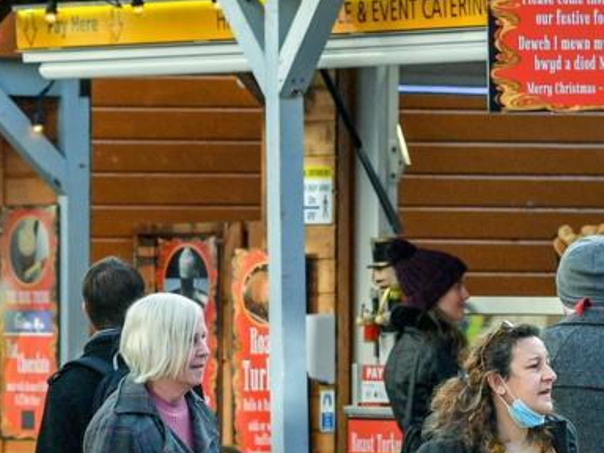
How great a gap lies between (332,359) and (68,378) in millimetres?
8158

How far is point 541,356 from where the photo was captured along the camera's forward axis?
8.23 m

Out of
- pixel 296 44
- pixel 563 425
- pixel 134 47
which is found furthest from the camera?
pixel 134 47

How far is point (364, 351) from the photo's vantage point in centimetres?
1858

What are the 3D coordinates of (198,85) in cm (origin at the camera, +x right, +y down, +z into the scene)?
(-64, -87, 2008)

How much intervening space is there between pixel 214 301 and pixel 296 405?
16.2 feet

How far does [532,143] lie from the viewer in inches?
781

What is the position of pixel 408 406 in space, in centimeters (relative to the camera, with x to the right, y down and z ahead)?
(42, 71, 1290)

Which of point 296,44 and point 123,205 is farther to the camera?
point 123,205

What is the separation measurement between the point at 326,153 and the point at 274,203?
4.46m

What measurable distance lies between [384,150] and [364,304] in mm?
1011

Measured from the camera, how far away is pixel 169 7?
17571 millimetres

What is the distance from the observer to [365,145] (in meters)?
19.1

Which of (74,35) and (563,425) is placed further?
(74,35)

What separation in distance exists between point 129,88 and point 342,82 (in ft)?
5.12

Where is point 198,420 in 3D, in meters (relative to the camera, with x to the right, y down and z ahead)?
(-0.28, 0.52, 8.76)

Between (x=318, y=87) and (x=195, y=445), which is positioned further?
(x=318, y=87)

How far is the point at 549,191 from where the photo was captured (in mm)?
19852

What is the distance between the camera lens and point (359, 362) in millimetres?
18582

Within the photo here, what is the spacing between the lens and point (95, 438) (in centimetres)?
861

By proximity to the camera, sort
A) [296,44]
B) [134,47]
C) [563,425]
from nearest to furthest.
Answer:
[563,425] → [296,44] → [134,47]

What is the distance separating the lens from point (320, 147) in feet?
62.1

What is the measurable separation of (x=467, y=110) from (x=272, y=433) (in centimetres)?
582
